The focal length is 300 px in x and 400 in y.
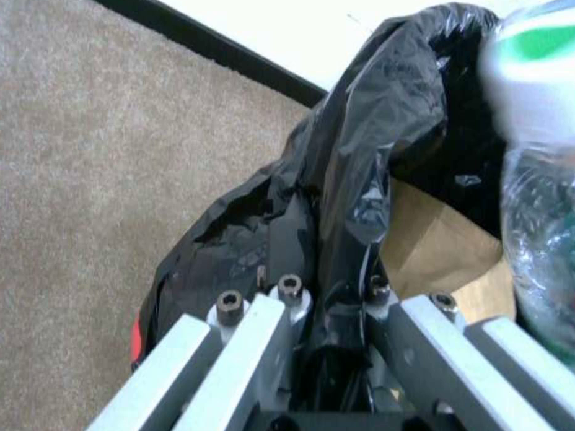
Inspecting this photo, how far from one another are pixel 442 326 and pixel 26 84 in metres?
0.598

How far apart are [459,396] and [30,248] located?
1.643 ft

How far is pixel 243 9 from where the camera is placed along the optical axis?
1.851 ft

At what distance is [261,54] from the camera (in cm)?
63.4

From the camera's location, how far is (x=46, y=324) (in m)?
0.382

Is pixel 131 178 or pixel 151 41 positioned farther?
pixel 151 41

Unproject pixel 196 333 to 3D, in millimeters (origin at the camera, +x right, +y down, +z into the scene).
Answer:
(-24, 23, 79)

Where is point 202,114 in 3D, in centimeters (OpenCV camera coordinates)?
(-16.3, -14.7, 58.9)

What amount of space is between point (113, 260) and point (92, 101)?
207 millimetres

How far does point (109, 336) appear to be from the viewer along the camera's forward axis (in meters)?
0.410

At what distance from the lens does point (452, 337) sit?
0.074 m

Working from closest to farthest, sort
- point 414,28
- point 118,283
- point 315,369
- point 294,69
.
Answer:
point 315,369 < point 414,28 < point 118,283 < point 294,69

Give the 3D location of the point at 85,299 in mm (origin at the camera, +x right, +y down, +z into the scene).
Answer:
(-274, 85, 409)

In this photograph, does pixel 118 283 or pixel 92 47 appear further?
pixel 92 47

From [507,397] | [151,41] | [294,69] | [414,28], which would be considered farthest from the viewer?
[294,69]

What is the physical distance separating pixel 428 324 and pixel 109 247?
47.0cm

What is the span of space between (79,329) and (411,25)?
0.458 meters

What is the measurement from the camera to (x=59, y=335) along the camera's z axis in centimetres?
38.4

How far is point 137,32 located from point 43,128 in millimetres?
223

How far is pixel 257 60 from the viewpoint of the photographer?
640 millimetres

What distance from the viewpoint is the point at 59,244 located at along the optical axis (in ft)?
1.355

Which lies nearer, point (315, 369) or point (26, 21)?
point (315, 369)

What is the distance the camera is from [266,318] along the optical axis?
0.081m
